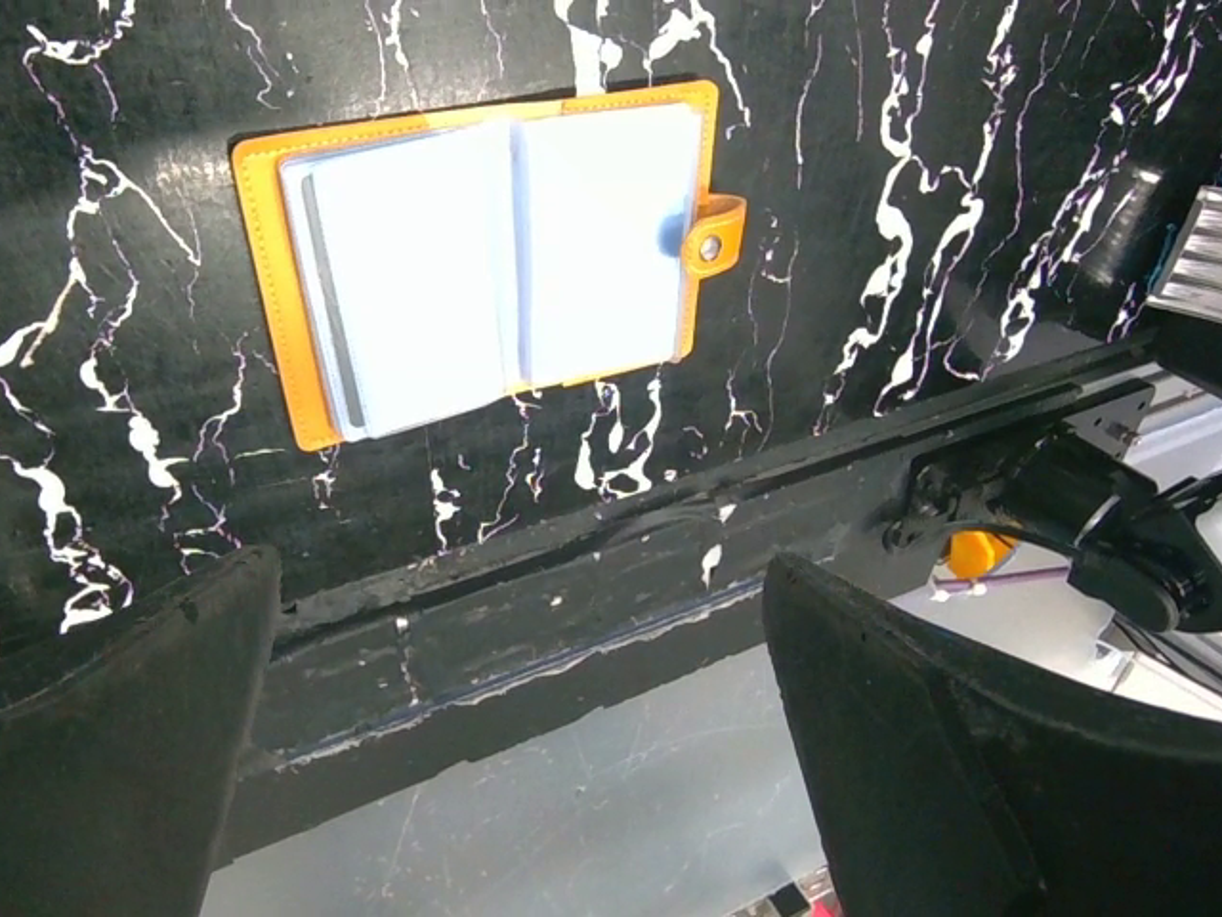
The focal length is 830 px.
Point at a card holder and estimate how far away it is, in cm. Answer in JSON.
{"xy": [491, 239], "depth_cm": 26.5}
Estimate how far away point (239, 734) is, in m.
0.132
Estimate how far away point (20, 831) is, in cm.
7.5
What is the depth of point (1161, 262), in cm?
44.3
